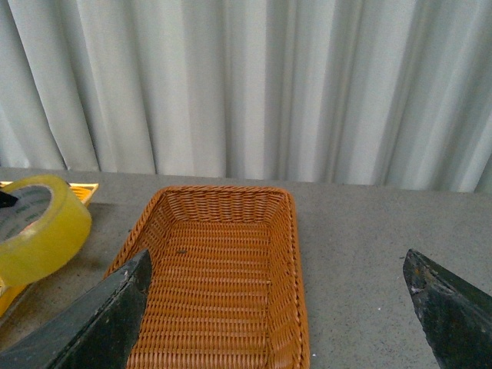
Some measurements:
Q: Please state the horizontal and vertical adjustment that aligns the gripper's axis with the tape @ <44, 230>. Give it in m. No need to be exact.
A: 0.21 to the left, then 0.12 down
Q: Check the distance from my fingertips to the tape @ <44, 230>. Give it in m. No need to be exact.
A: 0.30
